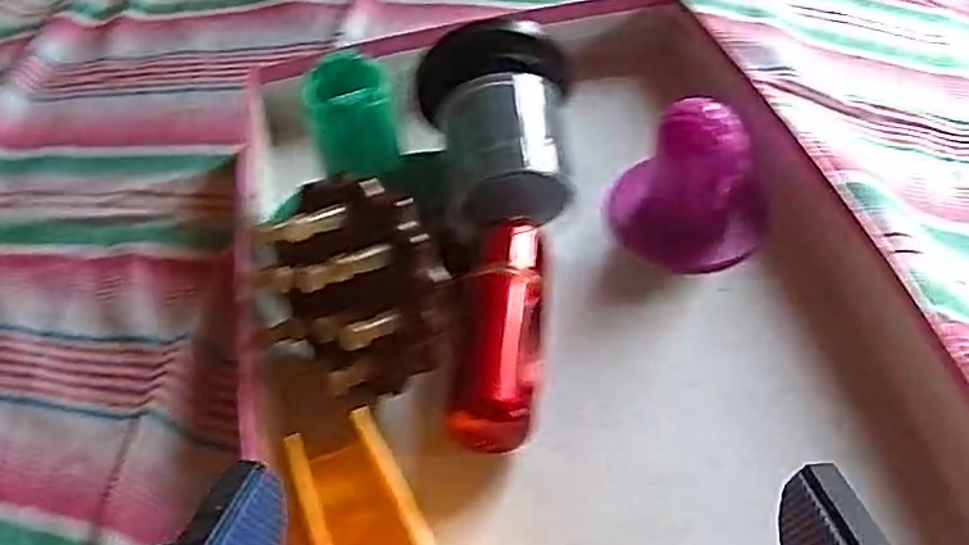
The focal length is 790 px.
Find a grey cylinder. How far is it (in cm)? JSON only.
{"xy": [504, 136], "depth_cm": 24.9}
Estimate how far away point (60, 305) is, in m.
0.27
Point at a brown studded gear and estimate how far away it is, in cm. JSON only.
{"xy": [351, 293], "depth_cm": 20.8}
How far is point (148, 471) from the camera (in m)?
0.21
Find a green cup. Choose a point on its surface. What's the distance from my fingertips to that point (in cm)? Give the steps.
Where the fingertips would meet: pixel (527, 465), depth ≈ 13.1 cm
Green cup: pixel (351, 117), depth ≈ 24.0 cm
Ahead = object depth − fingertip depth = 24.0 − 13.1 = 10.9 cm
Right of the fingertips ≈ -5.5 cm
Down from the fingertips ≈ -7.9 cm
Distance = √(ahead² + right² + down²) = √(10.9² + (-5.5)² + (-7.9)²) = 14.5 cm
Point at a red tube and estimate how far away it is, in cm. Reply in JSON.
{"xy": [497, 341], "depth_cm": 21.9}
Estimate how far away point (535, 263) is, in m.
0.24
